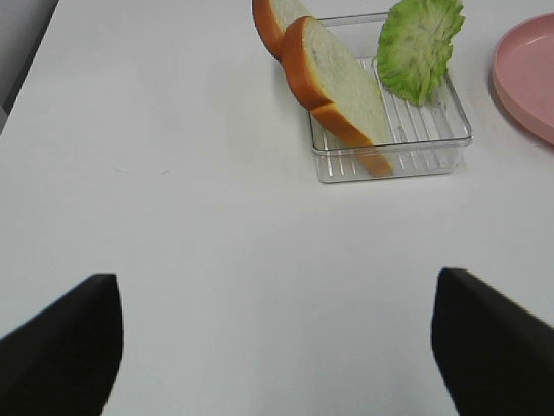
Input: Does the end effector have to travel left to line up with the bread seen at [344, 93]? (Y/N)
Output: N.
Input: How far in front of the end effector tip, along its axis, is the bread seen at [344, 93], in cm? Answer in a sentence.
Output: Ignoring sideways offset, the bread seen at [344, 93] is ahead of the fingertips along the tool axis by 32.0 cm.
